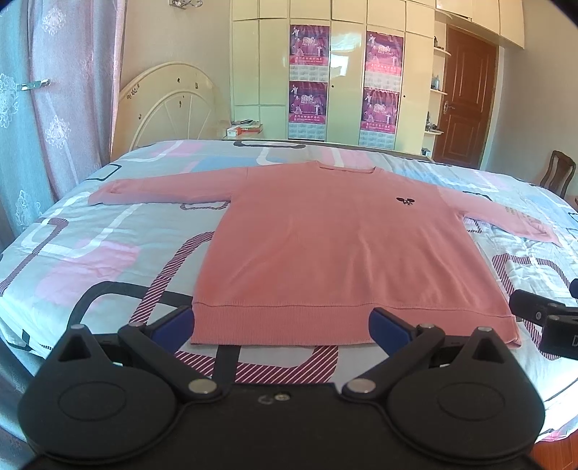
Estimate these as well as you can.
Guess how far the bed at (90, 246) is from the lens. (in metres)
Seen from the camera, the bed at (90, 246) lies at a depth of 0.443 metres.
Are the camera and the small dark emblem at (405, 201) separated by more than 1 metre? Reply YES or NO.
NO
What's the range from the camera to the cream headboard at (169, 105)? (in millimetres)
From where the picture was taken, the cream headboard at (169, 105) is about 1357 millimetres away.
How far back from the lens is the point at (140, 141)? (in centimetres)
Looking through the camera, the point at (140, 141) is about 115.1 centimetres away.
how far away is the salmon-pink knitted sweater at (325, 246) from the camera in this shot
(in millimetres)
The salmon-pink knitted sweater at (325, 246) sits 448 millimetres from the camera.
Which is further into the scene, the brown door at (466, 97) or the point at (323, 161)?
Given the brown door at (466, 97) and the point at (323, 161), the farther one from the lens is the brown door at (466, 97).
